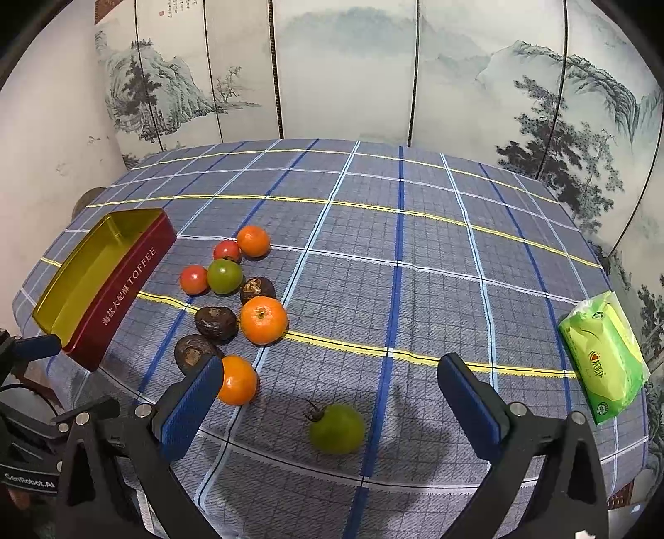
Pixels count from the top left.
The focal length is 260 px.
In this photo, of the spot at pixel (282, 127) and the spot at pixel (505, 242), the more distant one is the spot at pixel (282, 127).
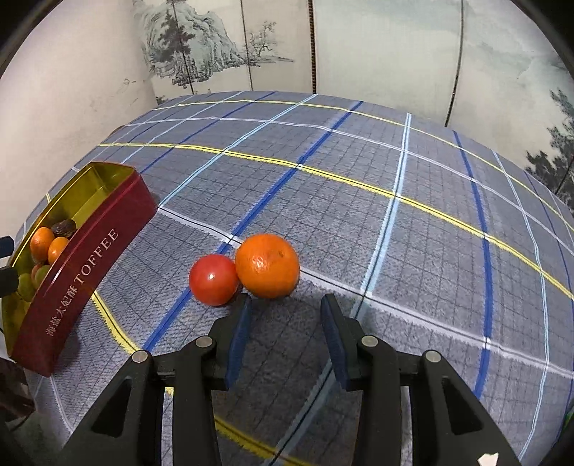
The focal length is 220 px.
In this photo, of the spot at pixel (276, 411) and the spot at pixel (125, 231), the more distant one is the spot at pixel (125, 231).
